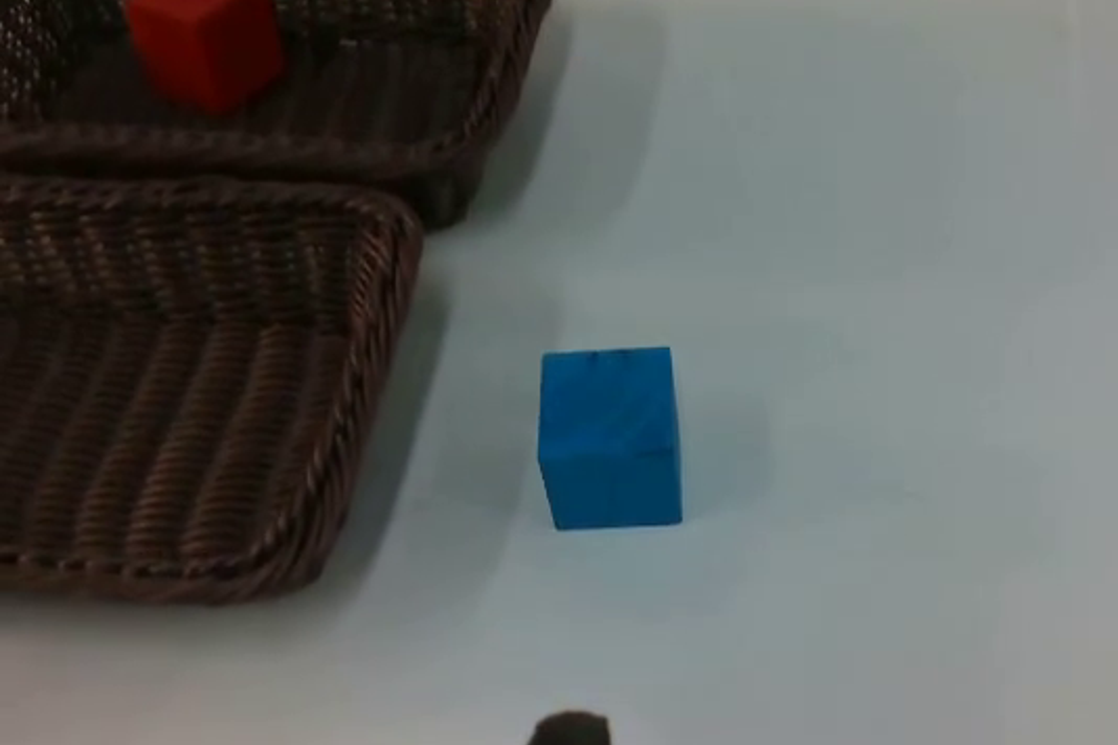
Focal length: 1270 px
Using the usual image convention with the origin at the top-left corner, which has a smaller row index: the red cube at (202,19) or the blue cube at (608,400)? the red cube
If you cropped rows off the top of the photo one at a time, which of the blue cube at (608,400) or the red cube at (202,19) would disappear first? the red cube
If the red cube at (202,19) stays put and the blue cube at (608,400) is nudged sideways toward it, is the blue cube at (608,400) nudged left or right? left
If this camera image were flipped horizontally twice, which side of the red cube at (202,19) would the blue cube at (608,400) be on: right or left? right
